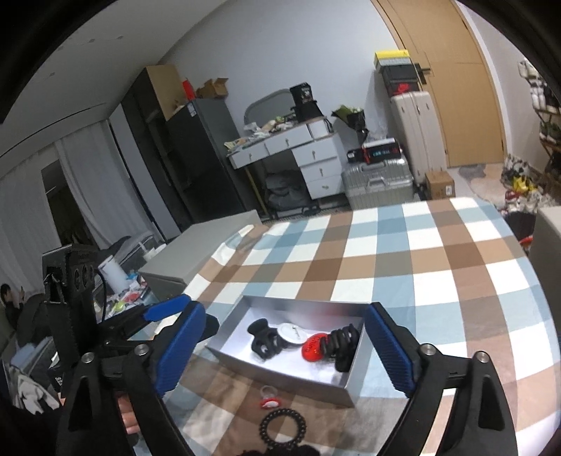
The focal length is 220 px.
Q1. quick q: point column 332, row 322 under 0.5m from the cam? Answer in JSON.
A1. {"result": true}

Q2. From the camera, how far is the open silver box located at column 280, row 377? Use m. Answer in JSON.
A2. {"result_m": 0.2}

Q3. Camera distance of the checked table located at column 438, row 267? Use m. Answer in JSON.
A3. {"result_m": 0.3}

